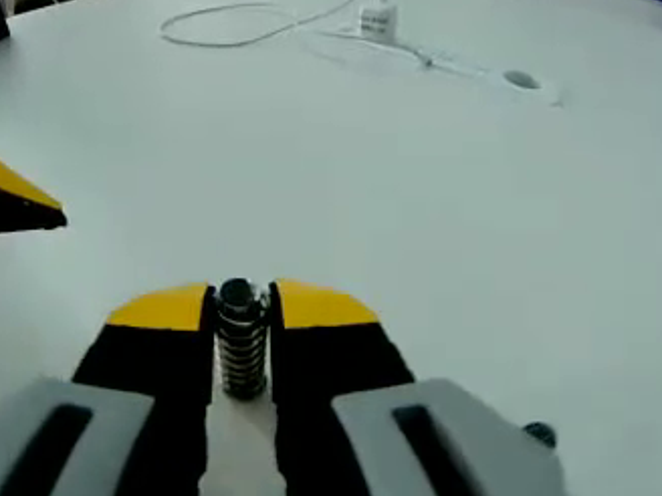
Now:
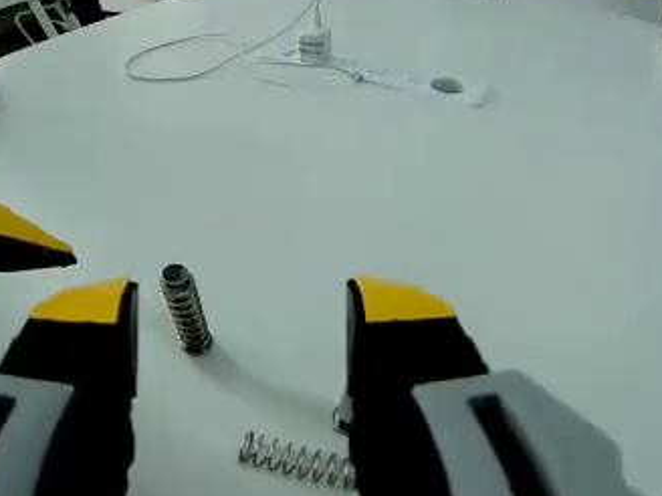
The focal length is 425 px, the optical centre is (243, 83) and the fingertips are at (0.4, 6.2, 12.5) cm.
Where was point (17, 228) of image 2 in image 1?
out of view
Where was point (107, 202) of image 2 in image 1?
[130, 175]
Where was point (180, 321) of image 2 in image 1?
[232, 358]
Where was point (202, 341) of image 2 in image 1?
[254, 384]
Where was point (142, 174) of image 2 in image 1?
[175, 144]
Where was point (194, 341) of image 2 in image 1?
[244, 383]
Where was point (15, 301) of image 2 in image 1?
[7, 278]
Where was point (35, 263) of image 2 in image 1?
[15, 222]
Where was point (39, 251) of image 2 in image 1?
[17, 203]
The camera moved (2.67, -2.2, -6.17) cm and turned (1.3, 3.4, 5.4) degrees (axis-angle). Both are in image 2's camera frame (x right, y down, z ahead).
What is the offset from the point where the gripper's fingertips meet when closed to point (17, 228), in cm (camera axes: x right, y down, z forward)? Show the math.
Match in image 1: out of view, so can't triangulate
Depth by eye ≈ 14.7 cm
Right of the camera ≈ -9.1 cm
Down from the camera ≈ 5.9 cm
Offset = (right, down, depth) − fingertips = (-9.1, 5.9, 14.7) − (0.4, 6.2, 12.5) = (-9.5, -0.3, 2.2) cm
Would closing now pinch that exact spot? no
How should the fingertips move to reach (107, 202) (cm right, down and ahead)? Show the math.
Match in image 1: (130, 175)
Lens distortion: small
With the camera's turn undone = (130, 175) rotated by (-1.3, -3.4, -5.4) degrees = (112, 199)
Disparity in x = 112 − 107 = 5 px, too small to triangulate
Depth by eye ≈ 30.2 cm
Right of the camera ≈ -10.3 cm
Down from the camera ≈ 9.1 cm
Offset = (right, down, depth) − fingertips = (-10.3, 9.1, 30.2) − (0.4, 6.2, 12.5) = (-10.7, 2.9, 17.7) cm
Would closing now pinch that exact spot? no
